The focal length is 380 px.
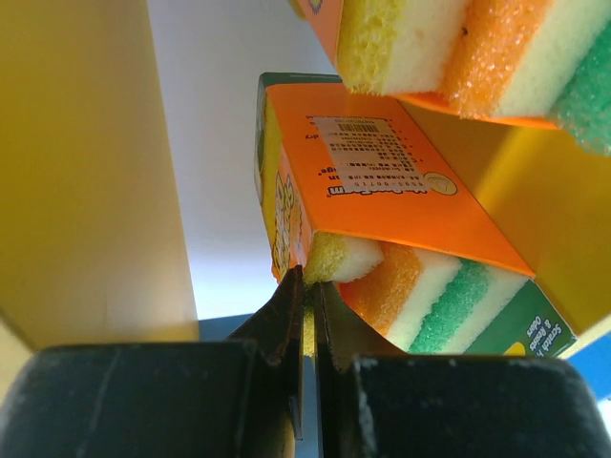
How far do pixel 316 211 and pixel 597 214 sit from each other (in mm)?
76

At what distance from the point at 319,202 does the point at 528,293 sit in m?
0.072

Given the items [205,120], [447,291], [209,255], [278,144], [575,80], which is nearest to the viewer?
[575,80]

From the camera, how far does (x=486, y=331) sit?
0.446 ft

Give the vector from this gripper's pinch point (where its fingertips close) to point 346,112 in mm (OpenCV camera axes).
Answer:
(16, -71, 13)

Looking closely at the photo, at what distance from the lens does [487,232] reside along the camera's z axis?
123 mm

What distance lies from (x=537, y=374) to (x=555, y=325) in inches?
3.72

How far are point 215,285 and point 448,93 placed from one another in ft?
1.215

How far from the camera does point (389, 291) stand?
12.4 centimetres

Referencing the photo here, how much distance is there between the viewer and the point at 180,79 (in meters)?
0.234

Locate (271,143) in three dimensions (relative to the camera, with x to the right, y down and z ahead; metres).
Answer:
(-0.018, -0.040, 0.165)

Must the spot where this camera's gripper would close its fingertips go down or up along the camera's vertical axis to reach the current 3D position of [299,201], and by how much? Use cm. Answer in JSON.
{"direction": "up", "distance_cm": 2.9}

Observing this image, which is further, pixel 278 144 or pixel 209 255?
pixel 209 255

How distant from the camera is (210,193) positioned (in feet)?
1.020

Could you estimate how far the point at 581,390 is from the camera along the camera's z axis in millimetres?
32

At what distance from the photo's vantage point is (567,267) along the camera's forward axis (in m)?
0.105

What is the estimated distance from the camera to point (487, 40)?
0.231ft

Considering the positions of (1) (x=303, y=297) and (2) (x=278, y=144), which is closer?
(1) (x=303, y=297)

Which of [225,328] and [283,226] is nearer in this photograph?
[283,226]

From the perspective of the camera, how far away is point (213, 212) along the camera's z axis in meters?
0.328

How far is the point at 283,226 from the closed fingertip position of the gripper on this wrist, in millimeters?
25

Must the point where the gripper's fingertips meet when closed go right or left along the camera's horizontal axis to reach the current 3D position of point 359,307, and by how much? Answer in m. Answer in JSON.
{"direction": "right", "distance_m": 0.018}

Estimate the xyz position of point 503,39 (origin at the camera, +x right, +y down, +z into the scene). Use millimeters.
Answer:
(36, -37, 69)

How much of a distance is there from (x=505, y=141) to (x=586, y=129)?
1.76 inches

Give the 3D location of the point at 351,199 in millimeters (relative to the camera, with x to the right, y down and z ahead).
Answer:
(13, -12, 126)

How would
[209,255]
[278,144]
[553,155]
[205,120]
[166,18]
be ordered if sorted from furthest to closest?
[209,255] > [205,120] > [166,18] > [278,144] > [553,155]
